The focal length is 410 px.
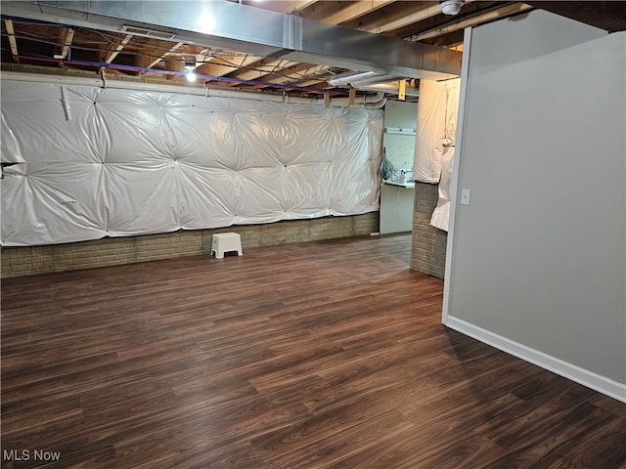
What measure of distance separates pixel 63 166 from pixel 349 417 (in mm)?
3960

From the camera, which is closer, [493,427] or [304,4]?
[493,427]

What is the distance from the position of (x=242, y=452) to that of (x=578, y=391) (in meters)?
1.94

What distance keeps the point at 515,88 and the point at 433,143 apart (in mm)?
1692

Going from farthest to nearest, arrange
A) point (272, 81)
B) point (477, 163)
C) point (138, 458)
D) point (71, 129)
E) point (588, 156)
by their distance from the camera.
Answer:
1. point (272, 81)
2. point (71, 129)
3. point (477, 163)
4. point (588, 156)
5. point (138, 458)

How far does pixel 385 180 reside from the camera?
665 cm

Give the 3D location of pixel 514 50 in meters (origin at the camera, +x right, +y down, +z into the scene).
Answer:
(1.31, -1.20, 2.67)

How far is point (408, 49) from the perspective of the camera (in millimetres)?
3211

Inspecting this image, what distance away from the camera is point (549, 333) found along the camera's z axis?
262cm

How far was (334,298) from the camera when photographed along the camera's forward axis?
383cm

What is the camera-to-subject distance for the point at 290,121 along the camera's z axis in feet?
18.8

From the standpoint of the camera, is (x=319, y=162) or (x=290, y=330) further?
(x=319, y=162)

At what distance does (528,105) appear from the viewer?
262cm

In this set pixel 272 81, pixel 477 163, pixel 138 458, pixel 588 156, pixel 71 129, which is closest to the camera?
pixel 138 458

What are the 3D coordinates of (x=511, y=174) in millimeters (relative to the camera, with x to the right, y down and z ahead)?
(1327, -403, 2750)

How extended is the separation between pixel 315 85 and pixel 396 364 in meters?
4.10

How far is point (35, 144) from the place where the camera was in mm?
4172

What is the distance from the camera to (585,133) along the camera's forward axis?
2346mm

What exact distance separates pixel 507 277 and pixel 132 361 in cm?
256

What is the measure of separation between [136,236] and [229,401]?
3.29 metres

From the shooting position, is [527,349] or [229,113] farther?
[229,113]

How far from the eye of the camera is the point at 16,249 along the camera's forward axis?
4277 millimetres

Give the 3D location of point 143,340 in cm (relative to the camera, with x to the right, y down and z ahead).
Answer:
(-121, 76, 294)
